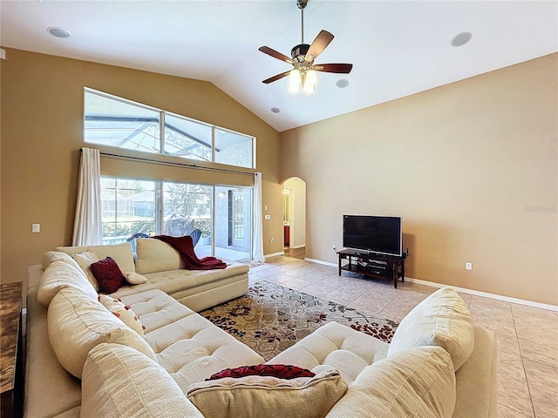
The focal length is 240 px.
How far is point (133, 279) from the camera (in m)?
2.828
